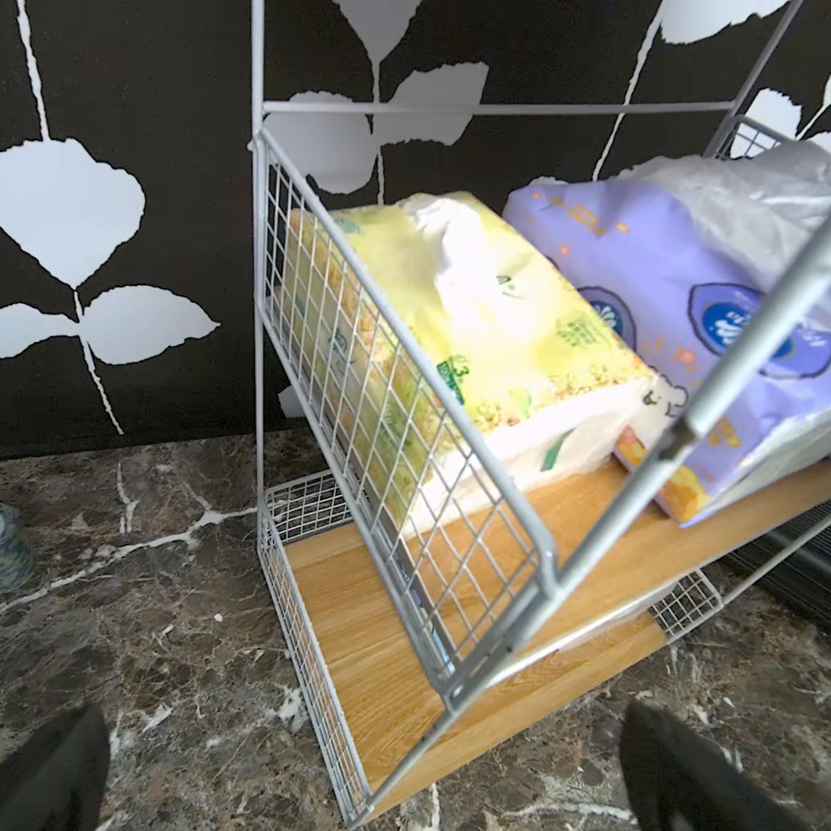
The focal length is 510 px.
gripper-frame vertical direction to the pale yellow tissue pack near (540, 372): up
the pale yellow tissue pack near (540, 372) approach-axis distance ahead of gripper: 9 cm
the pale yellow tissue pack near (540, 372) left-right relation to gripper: right
